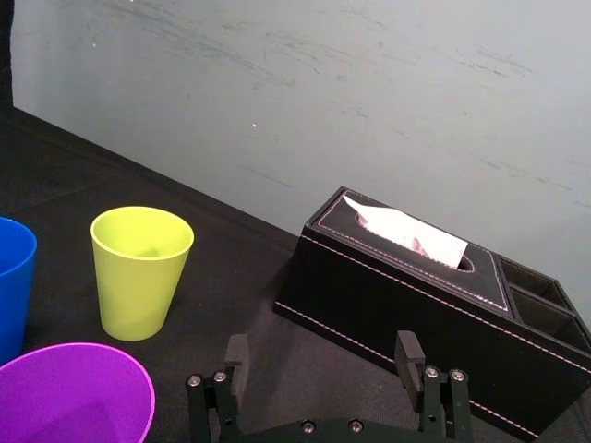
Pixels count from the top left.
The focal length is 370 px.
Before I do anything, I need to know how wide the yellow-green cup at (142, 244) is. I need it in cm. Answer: 5.5 cm
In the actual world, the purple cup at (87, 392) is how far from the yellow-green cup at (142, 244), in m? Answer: 0.127 m
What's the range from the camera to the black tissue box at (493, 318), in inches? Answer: 10.4 in
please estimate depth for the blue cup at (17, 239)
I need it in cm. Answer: 21.0 cm
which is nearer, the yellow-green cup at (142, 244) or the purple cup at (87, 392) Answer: the purple cup
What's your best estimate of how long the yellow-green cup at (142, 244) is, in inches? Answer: 3.7 in
